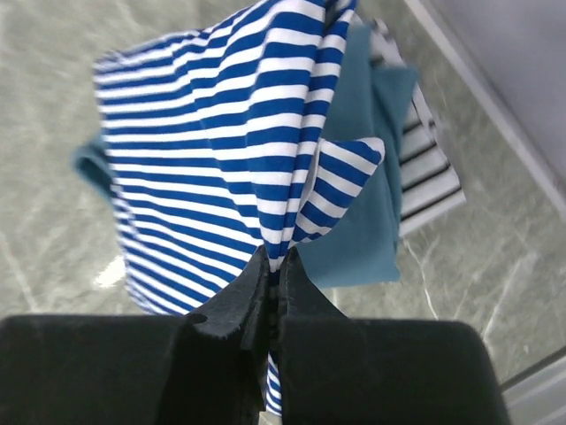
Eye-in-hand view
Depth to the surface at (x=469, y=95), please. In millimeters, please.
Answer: 263 mm
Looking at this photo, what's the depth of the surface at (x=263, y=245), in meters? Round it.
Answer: 0.14 m
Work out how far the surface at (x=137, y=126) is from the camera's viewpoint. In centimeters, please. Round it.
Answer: 23 cm
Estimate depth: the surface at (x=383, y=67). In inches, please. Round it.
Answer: 9 in
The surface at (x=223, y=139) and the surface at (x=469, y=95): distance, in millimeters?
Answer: 204 mm
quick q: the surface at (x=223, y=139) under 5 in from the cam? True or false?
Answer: False
